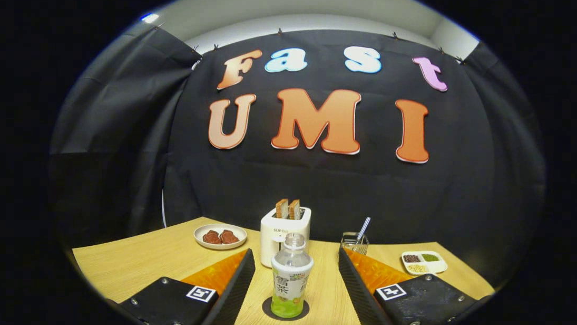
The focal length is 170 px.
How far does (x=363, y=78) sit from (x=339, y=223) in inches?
26.54

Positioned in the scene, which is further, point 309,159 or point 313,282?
point 309,159

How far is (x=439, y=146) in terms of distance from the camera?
0.476 metres

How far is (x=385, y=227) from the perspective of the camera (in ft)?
1.687

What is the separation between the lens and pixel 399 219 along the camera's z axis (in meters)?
0.501

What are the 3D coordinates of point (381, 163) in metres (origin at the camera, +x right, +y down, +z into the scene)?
(0.322, -0.004, 0.543)

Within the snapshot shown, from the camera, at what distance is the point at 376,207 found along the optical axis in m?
0.533

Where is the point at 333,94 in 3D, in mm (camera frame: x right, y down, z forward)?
(171, -312, 621)

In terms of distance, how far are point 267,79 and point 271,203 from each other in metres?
0.652

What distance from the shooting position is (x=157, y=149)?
0.826m

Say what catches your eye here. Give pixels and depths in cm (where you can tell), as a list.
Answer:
- bench [129, 260]
- juice bottle [291, 277]
- coaster [268, 308]: 18.8 cm
- cup [354, 243]: 39.3 cm

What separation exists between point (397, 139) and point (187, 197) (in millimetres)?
1035

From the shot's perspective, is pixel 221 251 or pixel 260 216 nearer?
pixel 221 251

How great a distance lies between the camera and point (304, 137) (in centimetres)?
63.1

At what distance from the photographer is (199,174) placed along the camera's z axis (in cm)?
81.1

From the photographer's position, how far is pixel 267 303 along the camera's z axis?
0.202 m

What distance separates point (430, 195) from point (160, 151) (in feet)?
4.538
